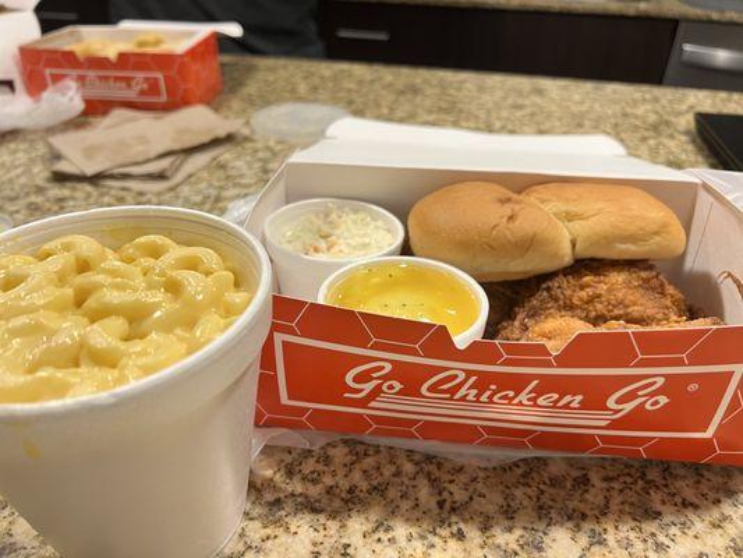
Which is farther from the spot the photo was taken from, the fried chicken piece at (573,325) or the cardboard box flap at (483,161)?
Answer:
the cardboard box flap
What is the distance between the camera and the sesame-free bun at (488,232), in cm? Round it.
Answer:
46 centimeters
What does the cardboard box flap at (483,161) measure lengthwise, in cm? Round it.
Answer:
24 centimeters
